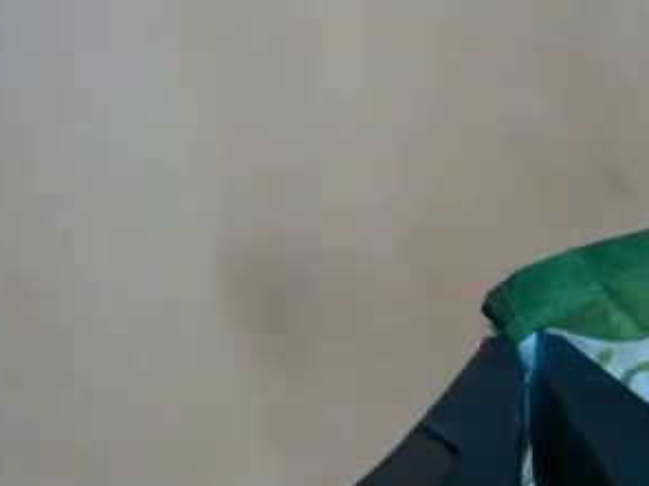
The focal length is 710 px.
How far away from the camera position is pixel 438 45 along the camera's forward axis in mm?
183

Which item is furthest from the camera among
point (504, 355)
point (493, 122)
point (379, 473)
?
point (493, 122)

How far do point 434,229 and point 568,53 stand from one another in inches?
2.29

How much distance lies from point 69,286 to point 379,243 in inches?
3.19

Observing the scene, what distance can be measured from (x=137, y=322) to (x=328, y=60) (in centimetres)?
8.4

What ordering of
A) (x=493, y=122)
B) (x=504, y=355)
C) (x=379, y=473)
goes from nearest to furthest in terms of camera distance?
(x=379, y=473), (x=504, y=355), (x=493, y=122)

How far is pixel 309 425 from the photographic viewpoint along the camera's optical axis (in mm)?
187

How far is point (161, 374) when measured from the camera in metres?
0.19

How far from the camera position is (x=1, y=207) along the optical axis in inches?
7.79

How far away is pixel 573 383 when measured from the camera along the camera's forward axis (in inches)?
3.19

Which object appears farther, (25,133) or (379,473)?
(25,133)

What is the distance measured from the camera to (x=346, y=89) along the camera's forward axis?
0.19 m

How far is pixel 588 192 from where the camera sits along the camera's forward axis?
0.584 feet

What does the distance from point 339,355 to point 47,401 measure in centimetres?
7.7

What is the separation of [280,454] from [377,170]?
0.08 meters

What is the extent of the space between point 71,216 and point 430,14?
0.11 meters

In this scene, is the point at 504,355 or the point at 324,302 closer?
the point at 504,355

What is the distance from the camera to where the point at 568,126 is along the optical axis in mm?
179

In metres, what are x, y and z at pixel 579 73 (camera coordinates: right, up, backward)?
(0.067, 0.044, -0.178)

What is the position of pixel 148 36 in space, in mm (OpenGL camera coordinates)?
(-45, 54, -193)

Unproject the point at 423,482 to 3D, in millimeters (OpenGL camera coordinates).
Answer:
(9, -21, -61)

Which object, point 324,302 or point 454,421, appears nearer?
point 454,421

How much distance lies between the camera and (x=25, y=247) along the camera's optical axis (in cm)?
19.7
